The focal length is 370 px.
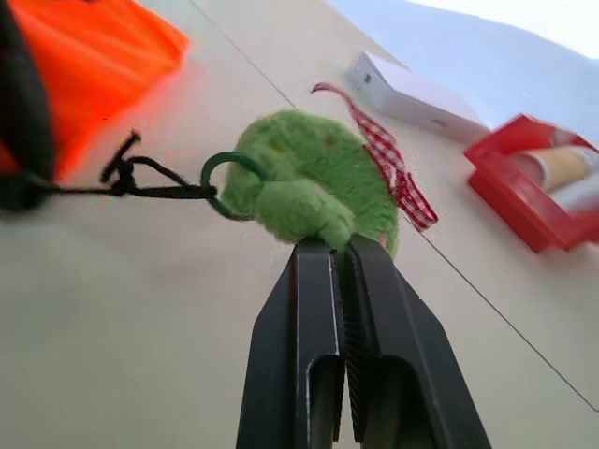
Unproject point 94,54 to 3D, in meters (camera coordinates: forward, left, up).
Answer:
(0.218, 0.120, 0.102)

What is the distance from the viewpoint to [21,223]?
138mm

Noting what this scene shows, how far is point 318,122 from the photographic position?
4.97 inches

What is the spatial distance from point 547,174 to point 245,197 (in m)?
0.335

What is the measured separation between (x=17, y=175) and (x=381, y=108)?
0.352 m

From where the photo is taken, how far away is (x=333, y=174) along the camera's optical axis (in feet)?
0.410

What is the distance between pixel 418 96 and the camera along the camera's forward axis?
1.391 ft

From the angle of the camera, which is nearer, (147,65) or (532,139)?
(147,65)

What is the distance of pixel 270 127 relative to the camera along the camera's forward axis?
12.2 centimetres

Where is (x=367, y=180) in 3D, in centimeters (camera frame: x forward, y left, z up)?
(12.3, -2.4, 1.5)

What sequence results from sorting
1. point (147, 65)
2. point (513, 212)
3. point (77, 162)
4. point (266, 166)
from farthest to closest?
1. point (513, 212)
2. point (147, 65)
3. point (77, 162)
4. point (266, 166)

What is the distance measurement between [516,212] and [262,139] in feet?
0.983

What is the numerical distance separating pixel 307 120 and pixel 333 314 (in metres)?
0.079

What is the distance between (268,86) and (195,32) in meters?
0.096

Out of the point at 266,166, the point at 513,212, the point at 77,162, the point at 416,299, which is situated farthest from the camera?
the point at 513,212

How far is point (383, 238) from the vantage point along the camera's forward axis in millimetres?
117

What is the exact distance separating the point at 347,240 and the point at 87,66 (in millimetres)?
196

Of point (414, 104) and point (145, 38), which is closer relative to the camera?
point (145, 38)

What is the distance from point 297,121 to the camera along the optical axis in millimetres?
124

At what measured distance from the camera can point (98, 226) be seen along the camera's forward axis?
150mm

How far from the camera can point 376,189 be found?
0.121 m

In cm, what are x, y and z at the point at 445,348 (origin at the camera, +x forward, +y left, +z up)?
(6.3, -2.6, -2.1)

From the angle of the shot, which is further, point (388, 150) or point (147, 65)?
point (147, 65)
